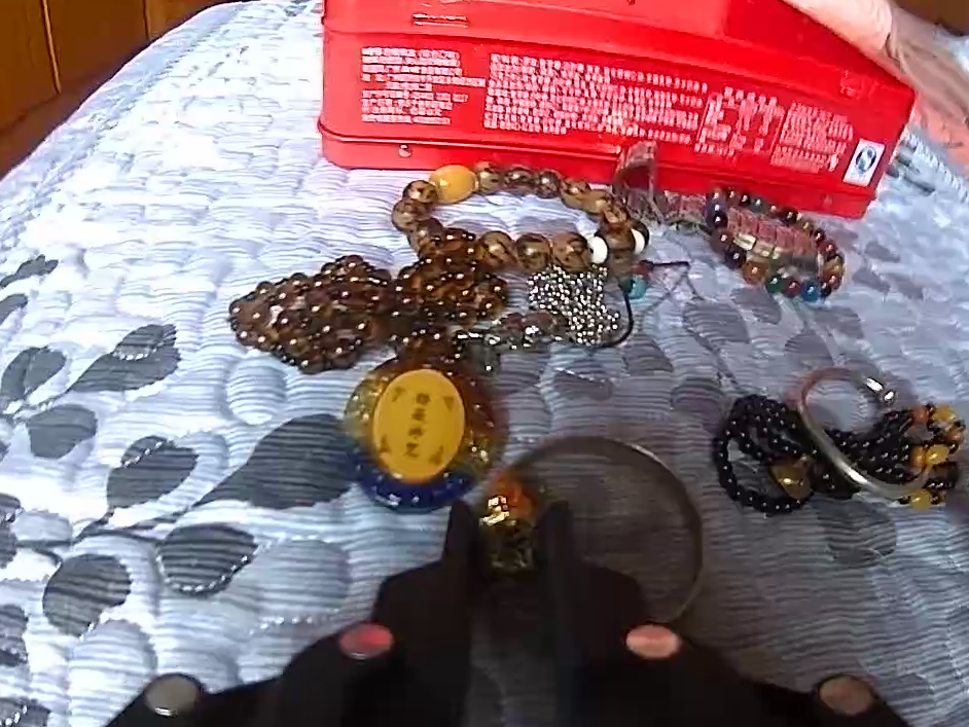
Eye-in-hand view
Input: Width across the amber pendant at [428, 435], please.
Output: About 3.3 centimetres
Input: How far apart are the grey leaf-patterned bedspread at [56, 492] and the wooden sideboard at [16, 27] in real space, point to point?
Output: About 158.2 centimetres
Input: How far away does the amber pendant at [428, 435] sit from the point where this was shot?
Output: About 13.5 centimetres
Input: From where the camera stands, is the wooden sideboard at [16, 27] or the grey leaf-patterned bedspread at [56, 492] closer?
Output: The grey leaf-patterned bedspread
